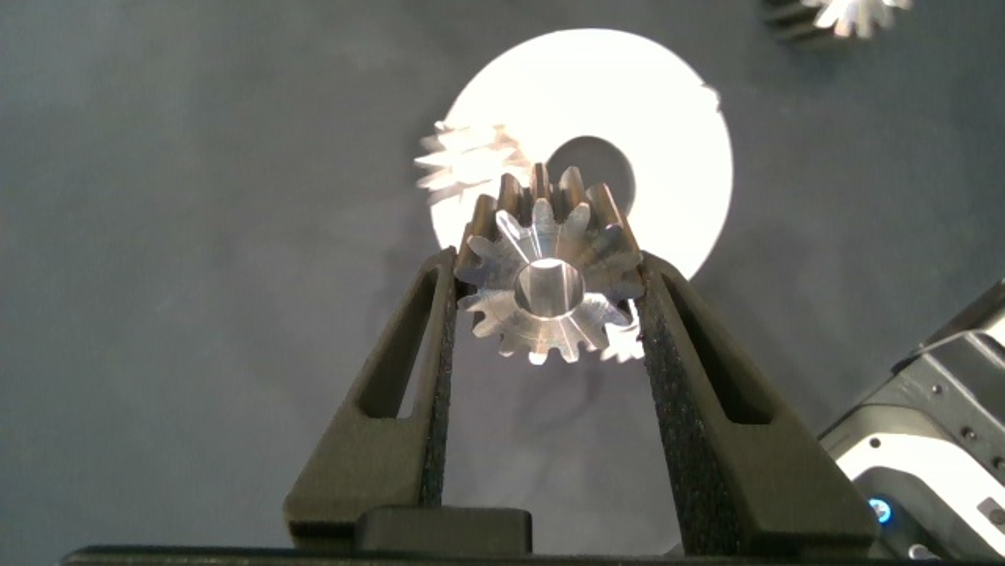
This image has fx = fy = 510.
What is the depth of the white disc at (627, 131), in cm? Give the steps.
Actual span ≈ 12.7 cm
Edge pixels: (504, 53), (729, 196)
Apparent span = sqrt((729 - 504)^2 + (196 - 53)^2) = 267 px
Distance from the camera = focal length * actual span / apparent span = 510 * 12.7 / 267 = 24.3 cm
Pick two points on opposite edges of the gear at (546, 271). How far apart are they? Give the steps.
Actual span ≈ 4.3 cm
Edge pixels: (505, 177), (579, 344)
Apparent span = sqrt((579 - 505)^2 + (344 - 177)^2) = 183 px
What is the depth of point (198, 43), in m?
0.21
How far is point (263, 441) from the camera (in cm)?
26.4
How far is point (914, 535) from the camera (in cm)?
36.3
